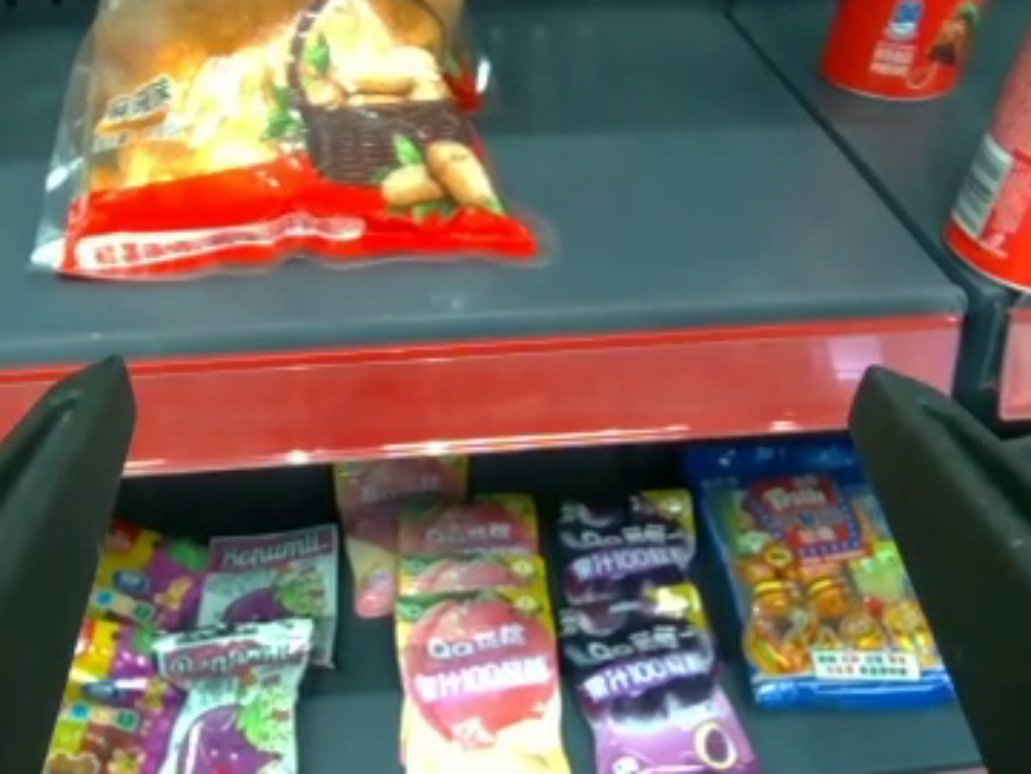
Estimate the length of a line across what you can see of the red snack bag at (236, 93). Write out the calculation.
Physical size ≈ 15.2 cm
Edge pixels: (73, 93), (471, 93)
Apparent size = 471 - 73 = 398 px
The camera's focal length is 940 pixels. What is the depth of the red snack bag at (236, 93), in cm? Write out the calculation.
Distance = focal length · physical size / apparent size = 940 · 15.2 / 398 = 35.9 cm
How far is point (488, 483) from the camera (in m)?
0.79
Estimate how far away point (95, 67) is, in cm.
35.5
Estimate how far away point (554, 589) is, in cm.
72.7
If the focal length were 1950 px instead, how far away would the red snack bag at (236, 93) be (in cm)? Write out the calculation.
Distance = focal length · physical size / apparent size = 1950 · 15.2 / 398 = 74.5 cm
